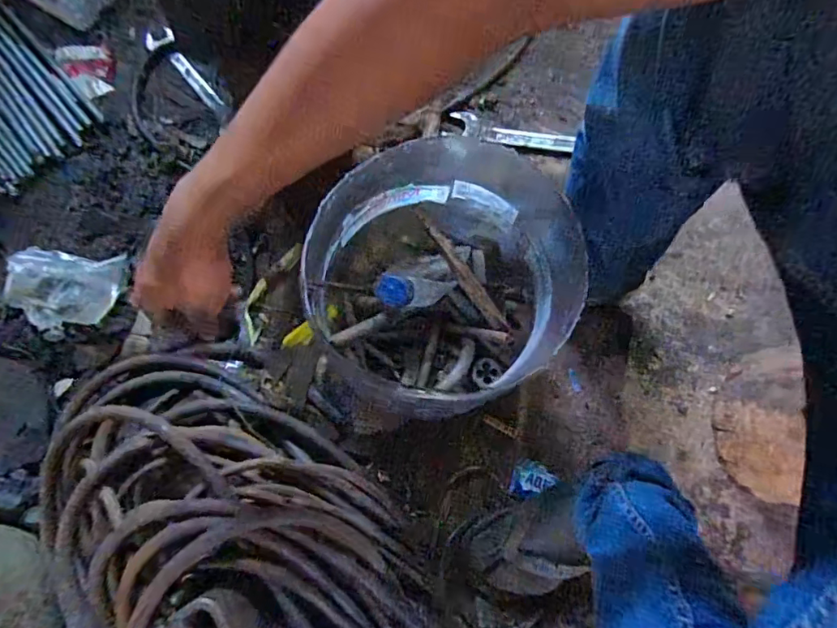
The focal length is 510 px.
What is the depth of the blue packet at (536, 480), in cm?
65.0
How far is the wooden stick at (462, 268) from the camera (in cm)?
57.3
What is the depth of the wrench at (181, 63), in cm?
77.8
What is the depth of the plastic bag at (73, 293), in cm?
68.5
